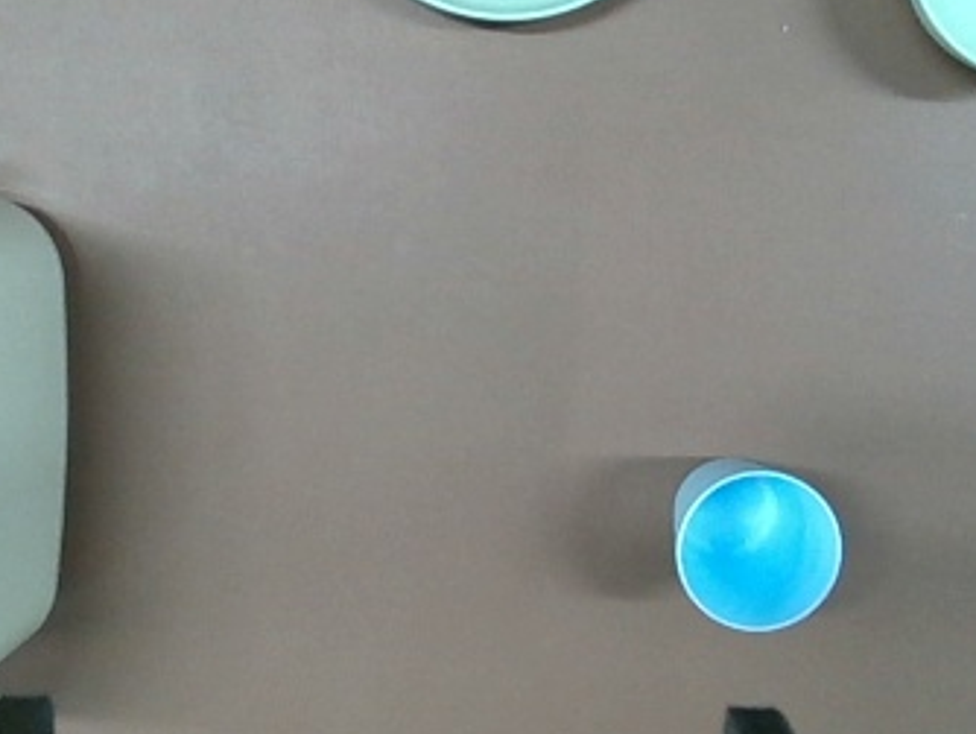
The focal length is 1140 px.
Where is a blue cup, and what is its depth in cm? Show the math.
Pixel: (755, 533)
Opposite edges: (676, 545), (840, 545)
Size in the image = 840 − 676 = 164 px
Real size ≈ 8.0 cm
Depth = focal length × real size ÷ size in the image = 1140 × 8.0 ÷ 164 = 55.6 cm
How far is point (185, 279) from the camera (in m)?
0.619
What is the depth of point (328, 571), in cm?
63.0
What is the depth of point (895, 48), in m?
0.587
